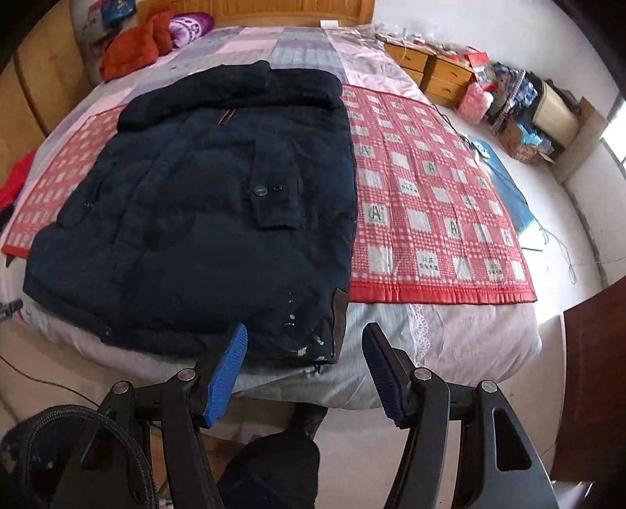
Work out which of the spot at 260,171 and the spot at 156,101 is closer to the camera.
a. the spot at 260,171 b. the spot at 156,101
a

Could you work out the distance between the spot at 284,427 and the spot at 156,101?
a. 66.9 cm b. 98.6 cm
b

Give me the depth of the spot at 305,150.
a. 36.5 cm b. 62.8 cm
a

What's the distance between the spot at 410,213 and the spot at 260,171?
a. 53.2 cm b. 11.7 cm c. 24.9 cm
c

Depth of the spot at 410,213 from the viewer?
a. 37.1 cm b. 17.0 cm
a

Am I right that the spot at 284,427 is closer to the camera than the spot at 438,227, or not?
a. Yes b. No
b

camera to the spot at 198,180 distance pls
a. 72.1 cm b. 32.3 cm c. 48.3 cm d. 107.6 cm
b

